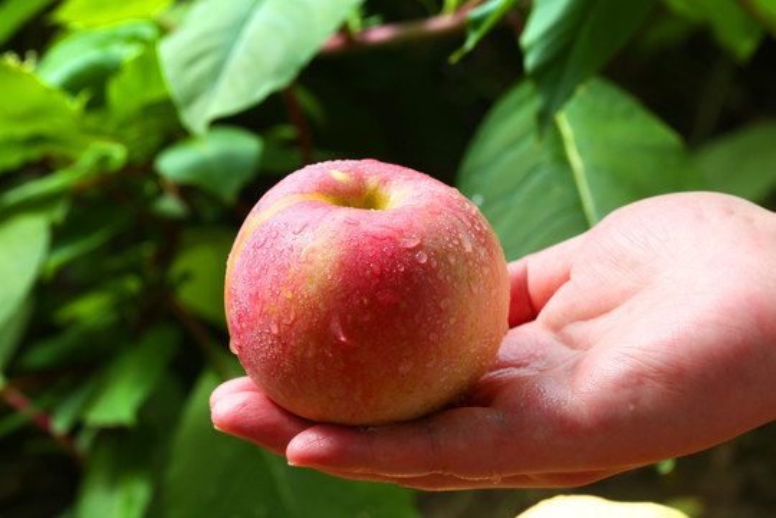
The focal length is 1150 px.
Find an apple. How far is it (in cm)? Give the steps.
Pixel: (365, 292)
Edges: (227, 287), (506, 301)
Apparent size = √((506 - 227)² + (301 - 287)²) = 279 px
True size ≈ 7.3 cm
Distance = focal length · true size / apparent size = 1150 · 7.3 / 279 = 30.1 cm
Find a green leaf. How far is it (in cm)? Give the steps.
Pixel: (568, 166)
Edges: (462, 189), (680, 140)
Apparent size = √((680 - 462)² + (189 - 140)²) = 223 px
True size ≈ 8.3 cm
Distance = focal length · true size / apparent size = 1150 · 8.3 / 223 = 42.8 cm
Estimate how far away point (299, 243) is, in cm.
29.9
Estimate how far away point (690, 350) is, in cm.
29.5
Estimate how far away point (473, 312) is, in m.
0.304
